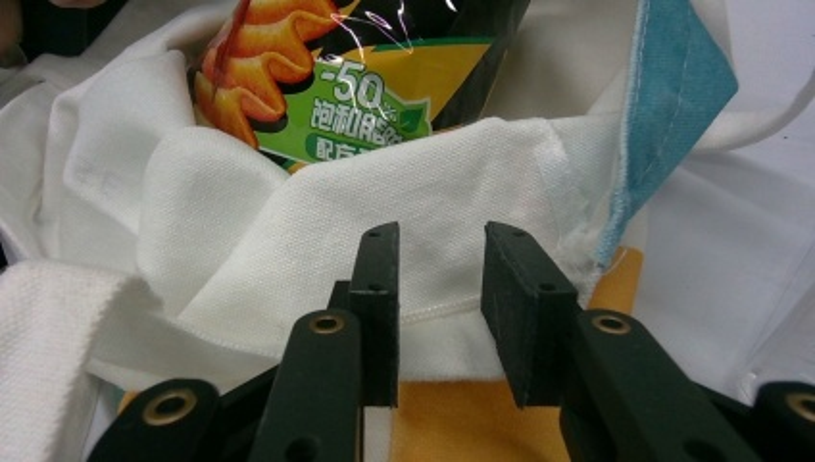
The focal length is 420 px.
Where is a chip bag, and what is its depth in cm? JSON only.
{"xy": [331, 79], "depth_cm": 13.9}
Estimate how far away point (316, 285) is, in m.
0.109
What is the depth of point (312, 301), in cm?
11.0
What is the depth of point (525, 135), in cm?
11.1
